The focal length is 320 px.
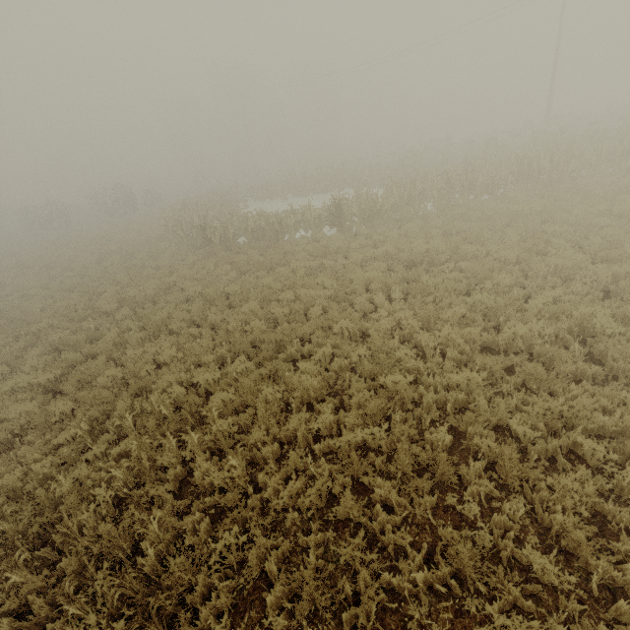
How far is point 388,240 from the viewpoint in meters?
13.5

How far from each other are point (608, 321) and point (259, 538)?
7806 millimetres

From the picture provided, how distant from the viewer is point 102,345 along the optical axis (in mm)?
9789

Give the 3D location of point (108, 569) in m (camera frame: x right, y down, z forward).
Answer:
(-2.82, 3.48, 4.30)

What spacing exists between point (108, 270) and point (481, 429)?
19.6 meters

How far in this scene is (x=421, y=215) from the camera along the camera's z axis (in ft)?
53.4

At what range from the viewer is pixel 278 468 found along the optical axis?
560 cm

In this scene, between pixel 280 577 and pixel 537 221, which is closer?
pixel 280 577

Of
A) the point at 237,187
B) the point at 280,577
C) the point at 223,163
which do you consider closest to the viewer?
the point at 280,577

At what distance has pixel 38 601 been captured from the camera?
4180 mm

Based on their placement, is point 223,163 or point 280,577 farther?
point 223,163

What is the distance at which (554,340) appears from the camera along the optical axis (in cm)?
679

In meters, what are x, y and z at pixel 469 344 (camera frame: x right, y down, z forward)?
(3.47, 0.65, 7.09)

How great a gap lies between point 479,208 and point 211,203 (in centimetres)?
2280

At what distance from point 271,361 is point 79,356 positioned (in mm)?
6913

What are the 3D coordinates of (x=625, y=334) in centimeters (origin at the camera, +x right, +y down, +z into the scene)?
(648, 40, 657)

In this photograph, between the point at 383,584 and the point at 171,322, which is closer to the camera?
the point at 383,584

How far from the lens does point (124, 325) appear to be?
11.1m

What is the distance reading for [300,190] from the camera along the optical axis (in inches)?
1138

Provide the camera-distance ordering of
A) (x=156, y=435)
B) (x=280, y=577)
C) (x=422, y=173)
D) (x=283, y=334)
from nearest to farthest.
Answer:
(x=280, y=577) → (x=156, y=435) → (x=283, y=334) → (x=422, y=173)
